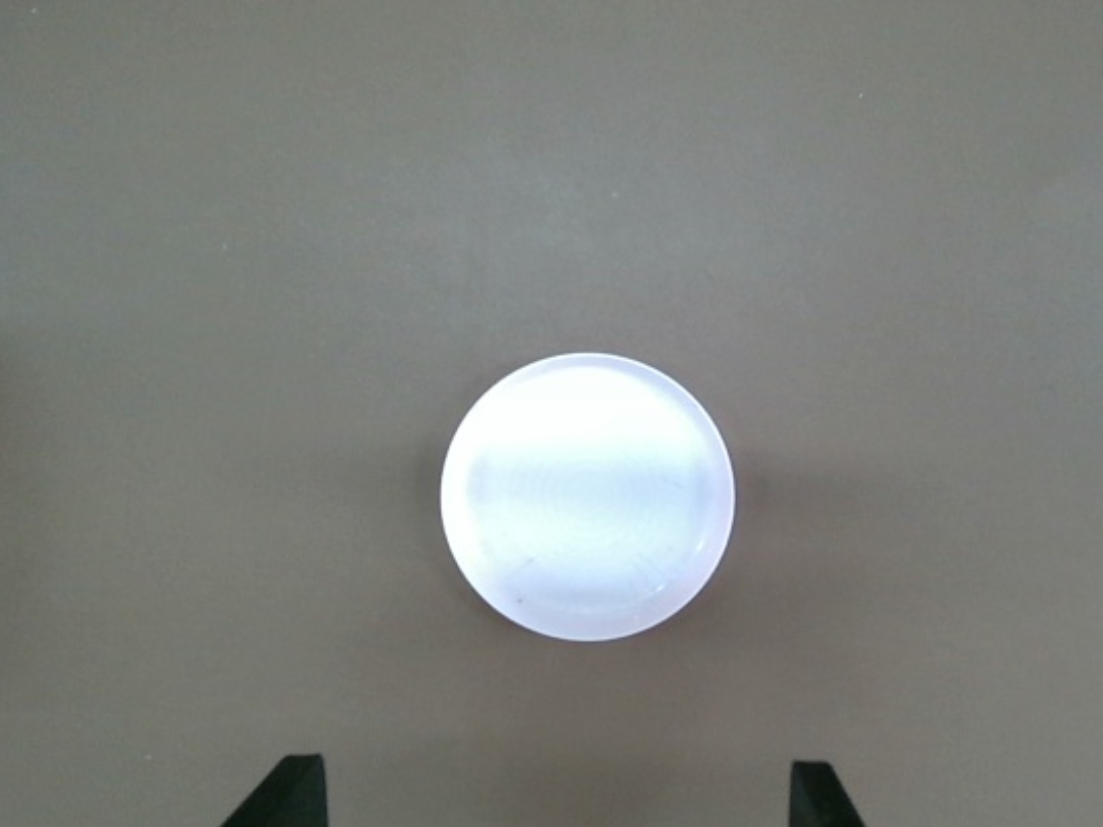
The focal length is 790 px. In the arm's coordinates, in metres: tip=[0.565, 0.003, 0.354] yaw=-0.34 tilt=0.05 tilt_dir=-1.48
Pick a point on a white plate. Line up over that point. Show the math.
White plate: at (587, 484)
Going straight down, the gripper lands at: (585, 499)
Error right in the picture ≈ 0.001 m
Error up in the picture ≈ 0.010 m
Picture right, in the arm's axes = (cos(yaw), sin(yaw)) = (cos(-0.34), sin(-0.34)) = (0.943, -0.333)
Picture up, in the arm's axes = (-sin(yaw), cos(yaw)) = (0.333, 0.943)
Move = error right * picture right + error up * picture up = 0.001 * (0.943, -0.333) + 0.010 * (0.333, 0.943) = (0.004, 0.009) m
Target = tip + move = (0.565, 0.003) + (0.004, 0.009) = (0.569, 0.012) m
Distance to move = sqrt(0.004^2 + 0.009^2) = 0.010 m
Lined up before moving (within 0.02 m)? 0.010 < 0.02, so yes
